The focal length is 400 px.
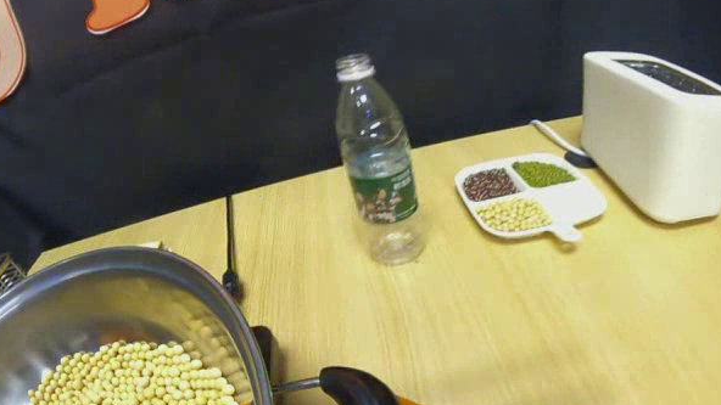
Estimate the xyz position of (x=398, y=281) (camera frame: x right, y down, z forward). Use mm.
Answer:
(38, 85, 363)

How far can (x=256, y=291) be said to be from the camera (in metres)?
0.39

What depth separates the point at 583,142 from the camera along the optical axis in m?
0.48

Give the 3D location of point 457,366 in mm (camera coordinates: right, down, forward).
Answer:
(76, 139, 264)

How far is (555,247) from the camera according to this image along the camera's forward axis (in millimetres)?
352

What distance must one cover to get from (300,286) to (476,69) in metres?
0.52

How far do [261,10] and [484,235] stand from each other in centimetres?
47.6

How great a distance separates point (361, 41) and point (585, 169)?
397 millimetres

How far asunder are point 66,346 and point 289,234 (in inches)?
12.32

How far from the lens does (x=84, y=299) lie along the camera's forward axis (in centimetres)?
18.9

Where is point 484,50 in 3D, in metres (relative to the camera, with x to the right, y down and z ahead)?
(0.223, -0.307, 0.620)

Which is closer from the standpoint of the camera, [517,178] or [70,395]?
[70,395]

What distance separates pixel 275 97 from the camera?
601 mm

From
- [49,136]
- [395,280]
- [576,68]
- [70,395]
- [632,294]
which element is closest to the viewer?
[70,395]

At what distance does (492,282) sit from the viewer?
13.12 inches

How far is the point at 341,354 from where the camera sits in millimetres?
298

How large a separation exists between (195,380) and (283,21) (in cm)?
55.7

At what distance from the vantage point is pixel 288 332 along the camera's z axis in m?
0.33

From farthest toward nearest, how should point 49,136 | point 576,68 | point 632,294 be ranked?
point 576,68 → point 49,136 → point 632,294

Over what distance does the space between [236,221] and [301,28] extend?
350 mm

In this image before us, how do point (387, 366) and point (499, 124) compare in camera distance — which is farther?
point (499, 124)

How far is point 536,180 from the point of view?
44.4 cm

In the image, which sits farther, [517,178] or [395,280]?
[517,178]
